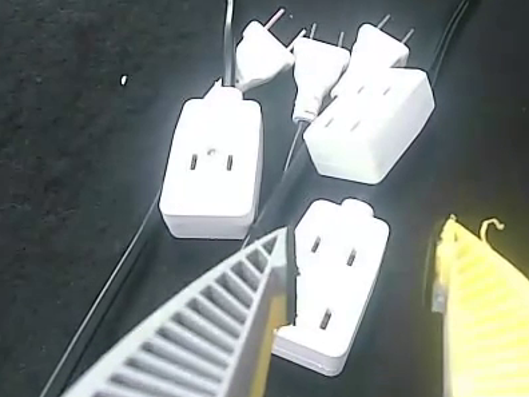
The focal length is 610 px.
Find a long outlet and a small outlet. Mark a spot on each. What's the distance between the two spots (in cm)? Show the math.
Long outlet: pixel (213, 161), depth ~ 20.3 cm
Small outlet: pixel (333, 294), depth ~ 17.6 cm
Gap in the image plane ~ 5.6 cm
Depth gap = 20.3 - 17.6 = 2.7 cm
Straight-line distance = sqrt(gap in the image plane**2 + depth gap**2) = sqrt(5.6**2 + 2.7**2) = 6.2 cm
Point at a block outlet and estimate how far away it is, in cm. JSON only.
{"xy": [368, 120], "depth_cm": 20.9}
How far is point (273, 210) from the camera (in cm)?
21.2
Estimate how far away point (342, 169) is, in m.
0.215
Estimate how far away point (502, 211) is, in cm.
22.8
